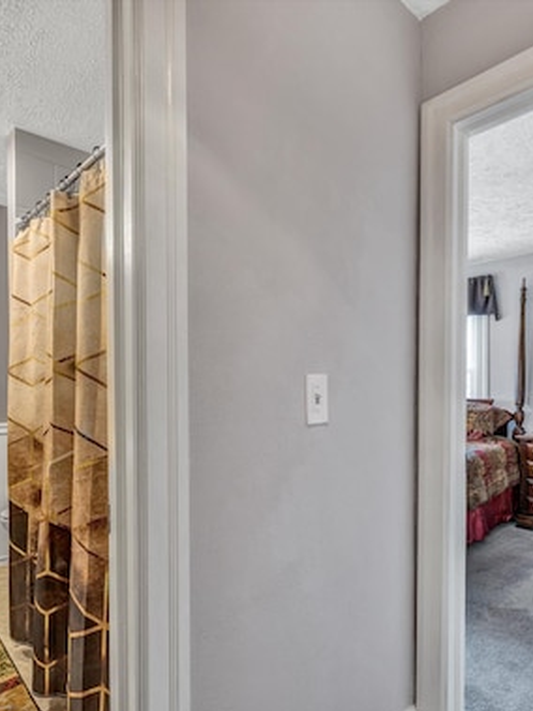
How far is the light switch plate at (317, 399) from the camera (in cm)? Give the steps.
Edge pixels: (316, 373), (318, 425)
Physical size ≈ 13.2 cm
Size in pixels = √((318 - 316)² + (425 - 373)²) = 52 px
Focal length ≈ 480 px
Distance = focal length × physical size / size in pixels = 480 × 13.2 / 52 = 121.8 cm
